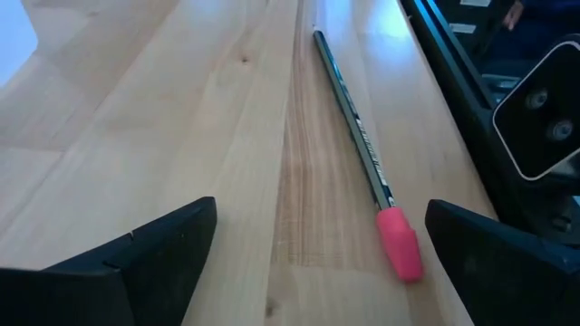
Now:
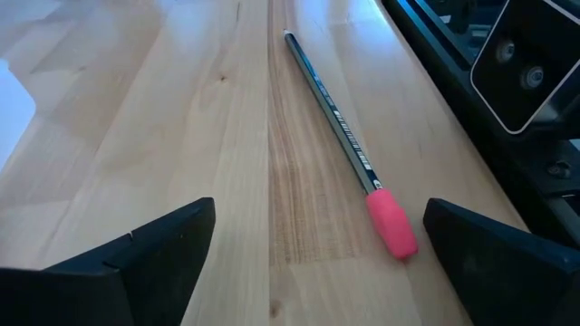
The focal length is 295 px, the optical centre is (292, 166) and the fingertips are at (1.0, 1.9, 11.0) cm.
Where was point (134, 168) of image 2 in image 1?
[137, 134]
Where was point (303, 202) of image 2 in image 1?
[312, 203]
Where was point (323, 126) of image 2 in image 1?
[342, 131]
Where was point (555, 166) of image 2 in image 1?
[559, 218]
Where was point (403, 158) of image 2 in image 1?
[416, 180]
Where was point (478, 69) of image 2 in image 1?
[502, 110]
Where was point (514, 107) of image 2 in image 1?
[533, 154]
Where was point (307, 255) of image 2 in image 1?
[310, 259]
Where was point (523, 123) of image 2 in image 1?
[540, 172]
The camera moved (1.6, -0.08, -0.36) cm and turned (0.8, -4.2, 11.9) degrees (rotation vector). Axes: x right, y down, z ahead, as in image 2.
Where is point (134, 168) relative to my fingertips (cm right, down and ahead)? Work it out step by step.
Match in image 1: (137, 134)
Lens distortion: small
With the camera's turn undone = (137, 134) rotated by (-0.8, 4.2, -11.9) degrees = (161, 168)
Parallax in x = 161 - 134 = 27 px
Pixels from centre = 161 - 292 = -131 px
Depth = (focal length * move right - pixels from centre * move ahead) / parallax = (295 * 1.6 - (-131) * (-0.36)) / 27 = (472 - 47.16) / 27 = 424.84 / 27 = 15.7 cm
Right of the camera = (x - centre x) * depth / focal length = (134 - 292) * 15.7 / 295 = -8.4 cm
Down from the camera = (y - centre y) * depth / focal length = (168 - 166) * 15.7 / 295 = 0.1 cm
From the fingertips = (right, down, depth) - fingertips = (-8.4, 0.1, 15.7) - (1.0, 1.9, 11.0) = (-9.4, -1.8, 4.7) cm
Would closing now pinch that exact spot? no
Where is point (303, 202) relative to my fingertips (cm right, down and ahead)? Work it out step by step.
Match in image 1: (312, 203)
Lens distortion: small
With the camera's turn undone = (312, 203) rotated by (-0.8, 4.2, -11.9) degrees = (342, 200)
Parallax in x = 342 - 303 = 39 px
Pixels from centre = 342 - 292 = 50 px
Depth = (focal length * move right - pixels from centre * move ahead) / parallax = (295 * 1.6 - 50 * (-0.36)) / 39 = (472 - (-18)) / 39 = 490 / 39 = 12.6 cm
Right of the camera = (x - centre x) * depth / focal length = (303 - 292) * 12.6 / 295 = 0.5 cm
Down from the camera = (y - centre y) * depth / focal length = (202 - 166) * 12.6 / 295 = 1.5 cm
From the fingertips = (right, down, depth) - fingertips = (0.5, 1.5, 12.6) - (1.0, 1.9, 11.0) = (-0.5, -0.4, 1.6) cm
Would closing now pinch that exact spot? no
